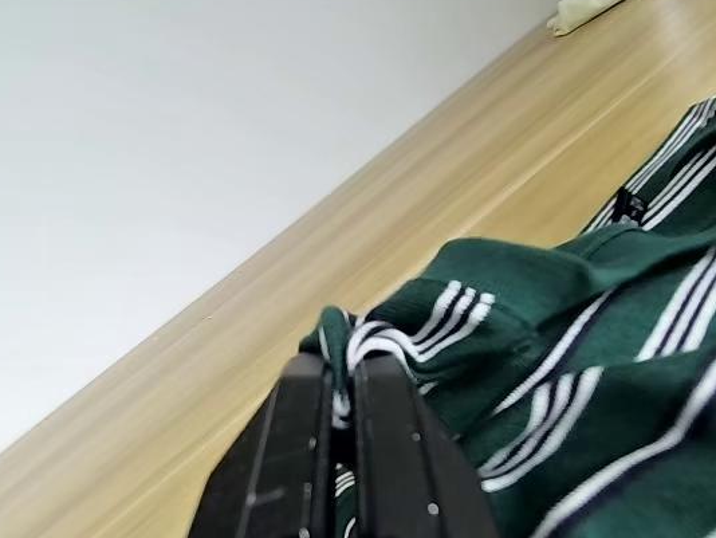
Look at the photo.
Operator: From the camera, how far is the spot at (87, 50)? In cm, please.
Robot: About 46.6 cm
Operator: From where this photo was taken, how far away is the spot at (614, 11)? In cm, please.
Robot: About 60.0 cm
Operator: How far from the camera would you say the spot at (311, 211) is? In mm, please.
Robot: About 610 mm
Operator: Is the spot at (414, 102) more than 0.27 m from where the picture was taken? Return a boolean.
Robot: True
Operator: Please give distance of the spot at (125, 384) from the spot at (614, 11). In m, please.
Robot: About 0.811 m
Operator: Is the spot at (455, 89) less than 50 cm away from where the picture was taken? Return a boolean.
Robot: False
